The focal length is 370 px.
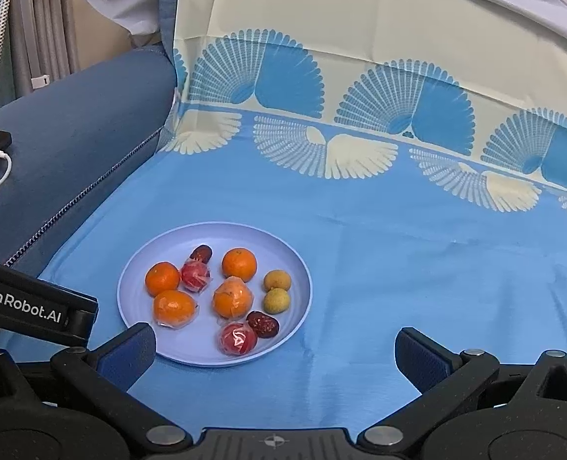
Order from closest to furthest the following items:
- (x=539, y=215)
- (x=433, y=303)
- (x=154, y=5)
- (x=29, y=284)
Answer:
(x=29, y=284)
(x=433, y=303)
(x=539, y=215)
(x=154, y=5)

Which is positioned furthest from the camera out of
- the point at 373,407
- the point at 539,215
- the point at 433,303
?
the point at 539,215

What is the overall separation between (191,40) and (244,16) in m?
0.120

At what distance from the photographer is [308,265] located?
440 millimetres

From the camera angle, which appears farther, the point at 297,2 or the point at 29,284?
the point at 297,2

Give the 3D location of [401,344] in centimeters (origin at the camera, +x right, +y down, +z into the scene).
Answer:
(4.3, 4.1, 12.5)

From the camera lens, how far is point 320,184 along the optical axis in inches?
22.80

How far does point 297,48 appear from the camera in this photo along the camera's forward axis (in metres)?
0.639

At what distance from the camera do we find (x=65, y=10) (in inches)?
31.98

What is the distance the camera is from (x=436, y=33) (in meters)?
0.579

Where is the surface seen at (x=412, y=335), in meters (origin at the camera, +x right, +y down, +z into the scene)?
(0.045, 0.036, 0.119)

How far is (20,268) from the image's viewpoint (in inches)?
13.43

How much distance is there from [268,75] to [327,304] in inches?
18.63

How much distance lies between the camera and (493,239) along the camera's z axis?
48.9cm

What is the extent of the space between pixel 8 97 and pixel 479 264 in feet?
3.518

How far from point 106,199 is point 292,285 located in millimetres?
296

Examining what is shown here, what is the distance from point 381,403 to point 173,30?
0.748 metres

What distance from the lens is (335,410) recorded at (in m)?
0.284

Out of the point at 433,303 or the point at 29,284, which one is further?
the point at 433,303

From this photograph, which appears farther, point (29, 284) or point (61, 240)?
point (61, 240)

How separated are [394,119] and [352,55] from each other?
14.8cm

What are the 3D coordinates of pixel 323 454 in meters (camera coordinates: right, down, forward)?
(0.007, 0.037, 0.052)

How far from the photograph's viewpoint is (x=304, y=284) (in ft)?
1.250
